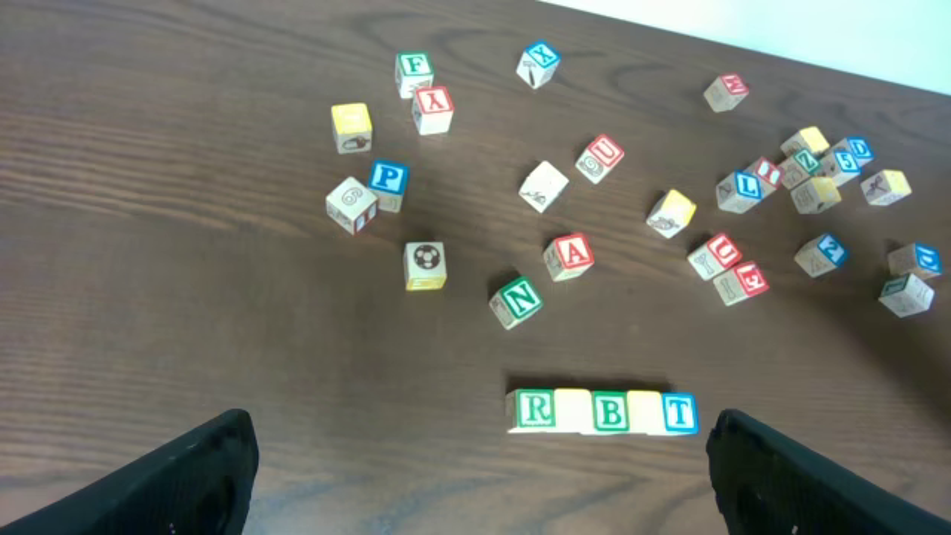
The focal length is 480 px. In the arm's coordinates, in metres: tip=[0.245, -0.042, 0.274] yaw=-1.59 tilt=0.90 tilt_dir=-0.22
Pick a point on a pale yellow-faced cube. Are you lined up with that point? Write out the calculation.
Pale yellow-faced cube: pixel (672, 214)
Where the gripper would land, going straight down: (381, 471)
Gap right in the image ~ 0.253 m
Gap up in the image ~ 0.230 m
Image right, in the arm's axes = (cos(yaw), sin(yaw)) = (cos(-1.59), sin(-1.59)) = (-0.019, -1.000)
Image up, in the arm's axes = (-sin(yaw), cos(yaw)) = (1.000, -0.019)
Move = gap right * image right + gap up * image up = 0.253 * (-0.019, -1.000) + 0.230 * (1.000, -0.019) = (0.225, -0.257) m
Target = tip + move = (0.245, -0.042) + (0.225, -0.257) = (0.470, -0.299) m
Distance to move = sqrt(0.225**2 + (-0.257)**2) = 0.342 m
Lined up (within 0.02 m)? 0.342 >= 0.02, so no
